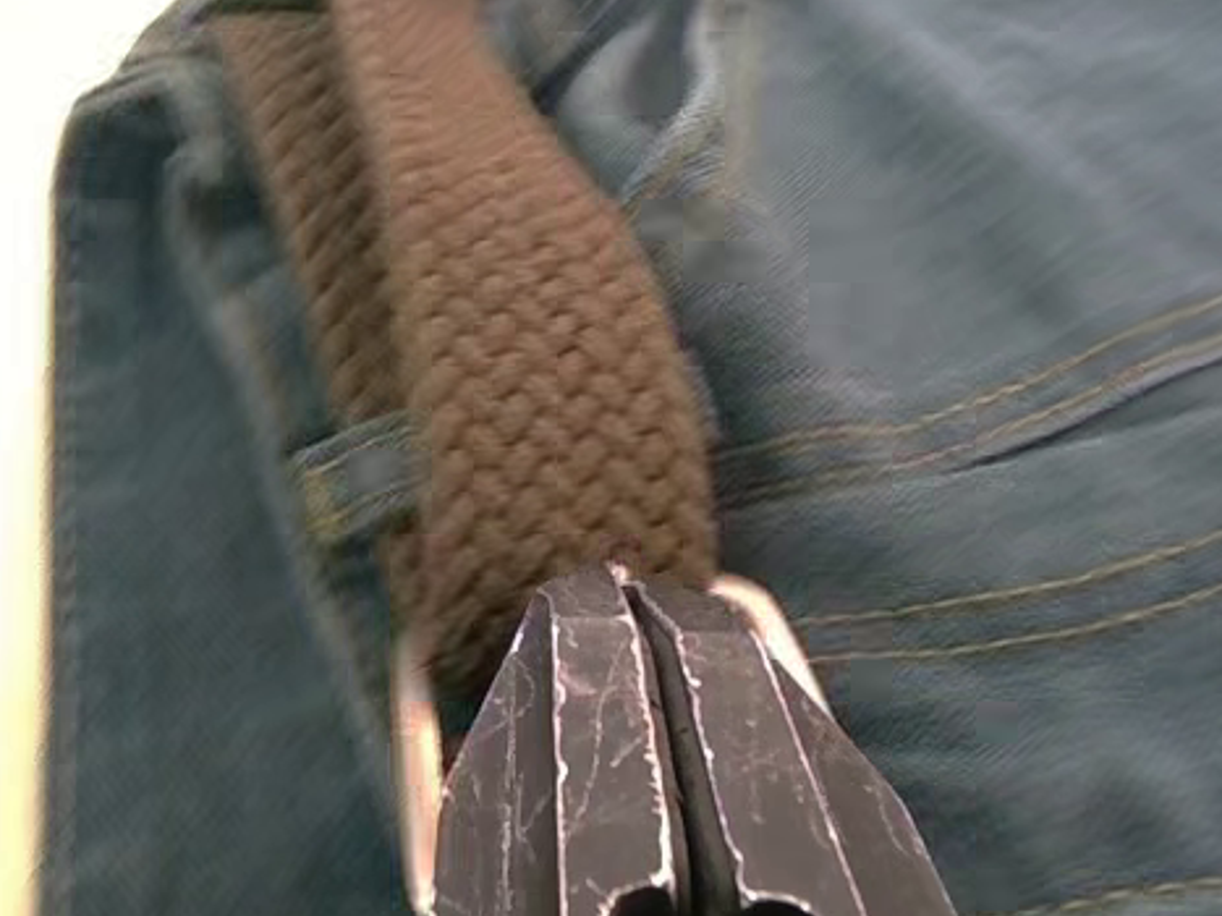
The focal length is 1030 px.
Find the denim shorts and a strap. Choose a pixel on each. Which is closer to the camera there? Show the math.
Denim shorts: at (995, 163), depth ≈ 18.1 cm
Strap: at (480, 283), depth ≈ 11.5 cm
Compare the depths: 11.5 < 18.1
Closer to the camera: strap
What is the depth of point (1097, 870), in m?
0.100
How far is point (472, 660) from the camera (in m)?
0.104
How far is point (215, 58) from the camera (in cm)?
14.7
